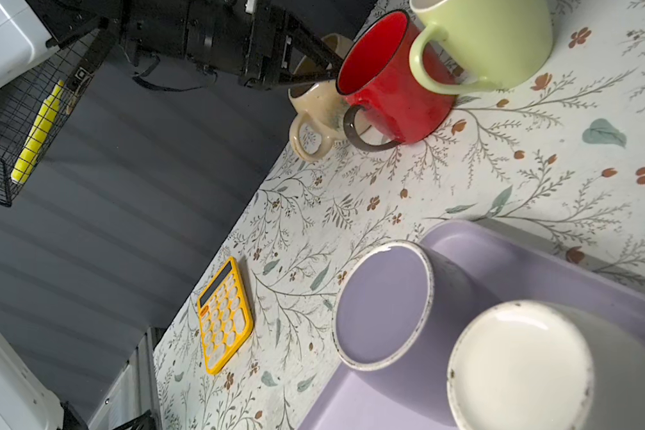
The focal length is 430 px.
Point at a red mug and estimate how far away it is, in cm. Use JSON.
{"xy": [376, 82], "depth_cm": 38.0}
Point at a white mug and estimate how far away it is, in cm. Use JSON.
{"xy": [581, 419], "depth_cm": 13.0}
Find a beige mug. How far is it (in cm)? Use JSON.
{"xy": [316, 101], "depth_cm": 46.9}
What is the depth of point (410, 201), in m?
0.401
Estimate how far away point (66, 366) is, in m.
0.746
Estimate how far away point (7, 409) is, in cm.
40.5
